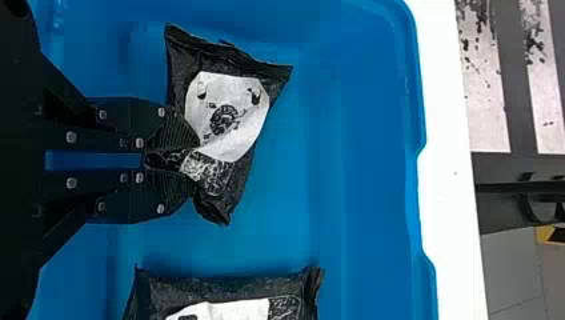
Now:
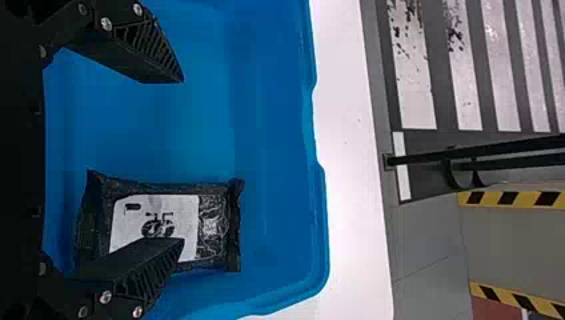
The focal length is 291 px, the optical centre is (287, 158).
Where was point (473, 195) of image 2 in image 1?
[557, 232]
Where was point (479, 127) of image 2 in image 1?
[562, 150]
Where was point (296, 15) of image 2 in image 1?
[399, 55]
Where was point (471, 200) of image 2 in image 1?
[553, 238]
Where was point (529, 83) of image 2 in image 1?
out of view
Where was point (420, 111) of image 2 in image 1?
[491, 132]
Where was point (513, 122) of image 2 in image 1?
out of view
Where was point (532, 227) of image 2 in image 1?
out of view
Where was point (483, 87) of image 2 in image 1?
out of view
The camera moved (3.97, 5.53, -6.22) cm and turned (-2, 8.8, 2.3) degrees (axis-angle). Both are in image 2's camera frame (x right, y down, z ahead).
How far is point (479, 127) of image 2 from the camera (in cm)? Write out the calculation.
Same point in image 1: (562, 150)
Lens distortion: small
With the camera's turn undone = (562, 150) rotated by (2, -8.8, -2.3) degrees = (487, 132)
Shift in x = 487 - 479 = 8 px, too small to triangulate
Depth ≈ 235.0 cm
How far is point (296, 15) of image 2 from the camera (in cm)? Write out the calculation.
Same point in image 1: (399, 55)
Lens distortion: small
With the camera's turn undone = (399, 55) rotated by (2, -8.8, -2.3) degrees = (347, 45)
Shift in x = 347 - 296 = 51 px
Pixels from centre = 347 - 287 = 60 px
Depth = (focal length · move right - pixels from centre · move ahead) / shift = (291 · 3.97 - 60 · (-6.22)) / 51 = (1155.27 - (-373.2)) / 51 = 1528.47 / 51 = 30.0 cm
